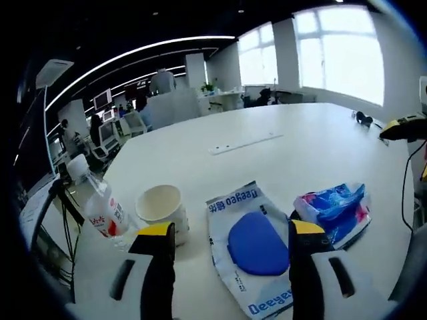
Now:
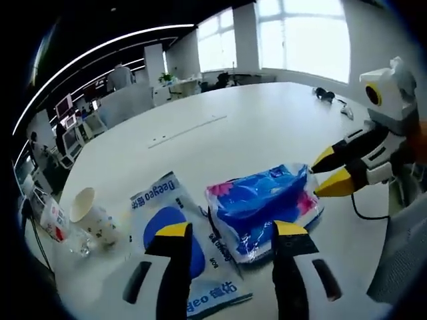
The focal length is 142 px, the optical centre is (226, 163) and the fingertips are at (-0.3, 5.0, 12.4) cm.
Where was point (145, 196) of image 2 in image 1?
[225, 201]
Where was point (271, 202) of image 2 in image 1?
[343, 211]
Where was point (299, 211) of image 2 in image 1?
[356, 220]
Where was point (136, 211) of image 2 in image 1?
[214, 214]
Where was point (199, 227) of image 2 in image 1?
[283, 231]
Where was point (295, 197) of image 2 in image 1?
[354, 209]
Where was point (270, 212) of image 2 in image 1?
[340, 219]
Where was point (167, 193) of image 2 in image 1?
[249, 200]
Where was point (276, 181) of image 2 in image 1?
[341, 196]
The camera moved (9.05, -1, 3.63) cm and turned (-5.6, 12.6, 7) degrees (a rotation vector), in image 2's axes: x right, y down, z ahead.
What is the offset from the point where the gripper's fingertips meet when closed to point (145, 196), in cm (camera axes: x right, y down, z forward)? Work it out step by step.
Match in image 1: (225, 201)
Lens distortion: too large to triangulate
Depth ≈ 20.8 cm
Right of the camera ≈ -13.9 cm
Down from the camera ≈ 5.5 cm
From the fingertips = (right, down, depth) - fingertips = (-13.9, 5.5, 20.8) - (-0.3, 5.0, 12.4) = (-13.6, 0.5, 8.4) cm
Would closing now pinch that exact spot? no
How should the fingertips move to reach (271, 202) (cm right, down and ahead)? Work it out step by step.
Match in image 1: (343, 211)
Lens distortion: too large to triangulate
Depth ≈ 14.5 cm
Right of the camera ≈ 4.8 cm
Down from the camera ≈ 4.2 cm
From the fingertips = (right, down, depth) - fingertips = (4.8, 4.2, 14.5) - (-0.3, 5.0, 12.4) = (5.1, -0.8, 2.1) cm
Would closing now pinch that exact spot? no
